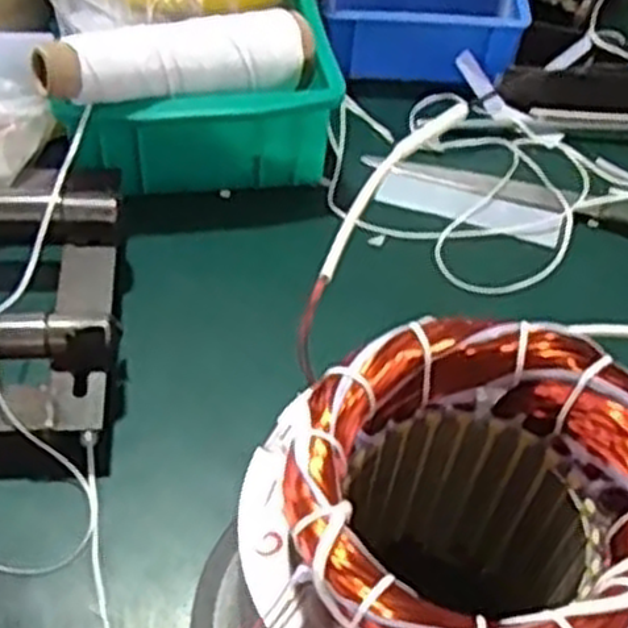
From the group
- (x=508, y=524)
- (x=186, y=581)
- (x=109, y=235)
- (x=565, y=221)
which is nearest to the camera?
(x=508, y=524)

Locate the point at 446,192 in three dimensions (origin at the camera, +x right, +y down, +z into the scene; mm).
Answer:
(87, -78, 645)

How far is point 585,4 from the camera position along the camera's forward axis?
2.558 feet

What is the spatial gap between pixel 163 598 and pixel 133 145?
285 mm

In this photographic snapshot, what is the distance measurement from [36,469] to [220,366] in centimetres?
12.3

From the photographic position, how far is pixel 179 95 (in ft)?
1.906

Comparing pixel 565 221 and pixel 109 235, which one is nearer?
pixel 109 235

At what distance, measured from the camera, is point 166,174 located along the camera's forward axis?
622 mm

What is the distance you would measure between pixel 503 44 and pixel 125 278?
0.326 metres

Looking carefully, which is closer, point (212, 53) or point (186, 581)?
point (186, 581)

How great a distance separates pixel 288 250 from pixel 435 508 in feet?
0.830

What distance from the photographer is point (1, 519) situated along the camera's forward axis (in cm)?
46.7

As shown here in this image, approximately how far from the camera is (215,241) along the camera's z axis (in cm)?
61.5

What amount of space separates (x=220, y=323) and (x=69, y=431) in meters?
0.126

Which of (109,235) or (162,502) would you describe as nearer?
(162,502)

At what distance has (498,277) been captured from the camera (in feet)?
2.003

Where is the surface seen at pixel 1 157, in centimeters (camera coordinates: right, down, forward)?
(-18.9, -9.3, 57.9)

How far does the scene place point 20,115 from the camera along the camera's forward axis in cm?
57.8

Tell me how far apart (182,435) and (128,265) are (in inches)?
4.82

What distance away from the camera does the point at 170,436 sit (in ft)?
1.700

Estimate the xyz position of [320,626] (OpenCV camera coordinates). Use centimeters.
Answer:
(0.2, 10.2, 30.3)

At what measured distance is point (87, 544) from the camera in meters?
0.460

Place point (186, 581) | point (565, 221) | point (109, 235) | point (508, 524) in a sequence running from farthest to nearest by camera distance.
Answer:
point (565, 221), point (109, 235), point (186, 581), point (508, 524)
